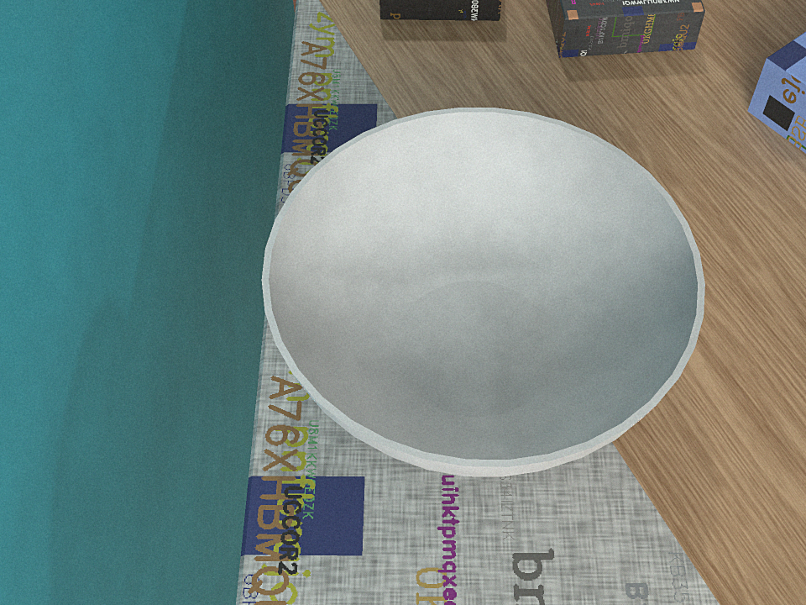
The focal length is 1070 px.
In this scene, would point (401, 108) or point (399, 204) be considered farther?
point (401, 108)

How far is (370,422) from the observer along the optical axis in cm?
46.1

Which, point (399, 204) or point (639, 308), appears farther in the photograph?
point (399, 204)

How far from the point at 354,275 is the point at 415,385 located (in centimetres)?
6.1

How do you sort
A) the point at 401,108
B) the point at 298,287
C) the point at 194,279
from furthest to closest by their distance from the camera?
the point at 194,279 → the point at 401,108 → the point at 298,287

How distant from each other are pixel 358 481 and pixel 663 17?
0.319 metres

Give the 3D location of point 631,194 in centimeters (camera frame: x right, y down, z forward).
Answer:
(10.5, -5.0, 49.1)

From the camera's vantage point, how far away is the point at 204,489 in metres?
0.819

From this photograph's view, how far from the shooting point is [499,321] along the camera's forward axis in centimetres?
51.3

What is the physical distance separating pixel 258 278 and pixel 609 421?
0.687 meters

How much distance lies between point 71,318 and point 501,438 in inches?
8.25

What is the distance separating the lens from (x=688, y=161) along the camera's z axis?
57.4 centimetres

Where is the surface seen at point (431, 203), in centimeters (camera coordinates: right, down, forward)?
(1.4, -4.9, 52.6)

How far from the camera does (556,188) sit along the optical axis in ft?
1.693

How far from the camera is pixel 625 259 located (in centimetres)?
49.8

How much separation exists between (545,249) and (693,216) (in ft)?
0.288

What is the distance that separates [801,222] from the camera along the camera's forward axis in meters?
0.550

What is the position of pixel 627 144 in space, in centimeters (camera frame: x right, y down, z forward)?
(12.3, -8.6, 58.2)

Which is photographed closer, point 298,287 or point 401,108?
point 298,287

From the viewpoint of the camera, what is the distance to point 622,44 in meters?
0.614

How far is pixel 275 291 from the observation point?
0.457 m

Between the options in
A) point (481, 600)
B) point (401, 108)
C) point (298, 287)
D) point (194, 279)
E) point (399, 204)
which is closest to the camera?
point (481, 600)

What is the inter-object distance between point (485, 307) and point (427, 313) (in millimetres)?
28
